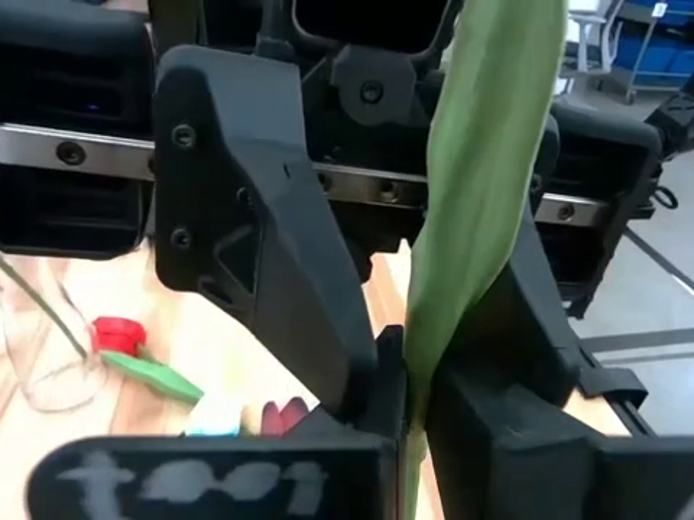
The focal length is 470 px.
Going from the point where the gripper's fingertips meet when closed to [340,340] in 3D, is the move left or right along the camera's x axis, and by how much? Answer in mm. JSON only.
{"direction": "left", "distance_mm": 17}

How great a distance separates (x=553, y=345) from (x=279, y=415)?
0.289m

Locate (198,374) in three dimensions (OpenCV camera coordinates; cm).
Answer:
(-12.2, 9.5, 39.3)

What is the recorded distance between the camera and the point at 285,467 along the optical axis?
0.035 metres

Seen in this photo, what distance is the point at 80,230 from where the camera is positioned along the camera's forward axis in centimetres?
13.4

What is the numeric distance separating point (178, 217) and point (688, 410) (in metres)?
1.775

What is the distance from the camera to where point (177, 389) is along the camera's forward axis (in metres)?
0.364

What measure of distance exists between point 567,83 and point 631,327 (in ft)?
8.235

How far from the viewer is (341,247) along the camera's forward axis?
0.078 metres

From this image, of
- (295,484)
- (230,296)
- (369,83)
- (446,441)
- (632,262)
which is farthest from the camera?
(632,262)

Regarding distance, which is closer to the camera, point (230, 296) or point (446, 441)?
point (446, 441)

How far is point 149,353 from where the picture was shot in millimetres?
406

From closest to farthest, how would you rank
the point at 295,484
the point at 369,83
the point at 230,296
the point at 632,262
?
1. the point at 295,484
2. the point at 230,296
3. the point at 369,83
4. the point at 632,262

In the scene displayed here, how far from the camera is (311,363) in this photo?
7.5 cm

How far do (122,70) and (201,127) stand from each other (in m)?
0.033

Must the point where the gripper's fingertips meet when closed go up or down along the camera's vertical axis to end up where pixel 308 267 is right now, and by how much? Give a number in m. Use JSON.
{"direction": "up", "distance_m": 0.019}

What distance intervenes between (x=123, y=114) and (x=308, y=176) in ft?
0.203

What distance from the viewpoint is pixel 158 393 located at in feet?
1.235

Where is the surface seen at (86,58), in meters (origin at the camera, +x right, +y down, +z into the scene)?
(-0.060, -0.047, 0.112)

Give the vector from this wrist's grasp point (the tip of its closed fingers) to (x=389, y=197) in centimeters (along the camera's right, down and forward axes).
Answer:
(-0.4, -3.9, 3.0)

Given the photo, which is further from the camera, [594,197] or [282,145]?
[594,197]

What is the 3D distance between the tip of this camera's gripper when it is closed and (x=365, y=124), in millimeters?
66

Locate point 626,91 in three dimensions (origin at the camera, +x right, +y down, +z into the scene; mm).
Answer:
(2392, -1442, 3850)

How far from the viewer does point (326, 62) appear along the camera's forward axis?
5.11 inches

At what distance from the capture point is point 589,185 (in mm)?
150

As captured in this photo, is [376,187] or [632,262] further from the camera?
[632,262]

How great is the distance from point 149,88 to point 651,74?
4913 millimetres
